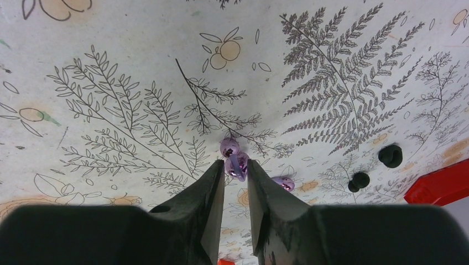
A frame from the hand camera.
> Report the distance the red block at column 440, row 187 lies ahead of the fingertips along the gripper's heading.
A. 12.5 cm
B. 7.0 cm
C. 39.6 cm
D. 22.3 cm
B
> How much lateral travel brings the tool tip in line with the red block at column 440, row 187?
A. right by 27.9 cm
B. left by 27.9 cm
A
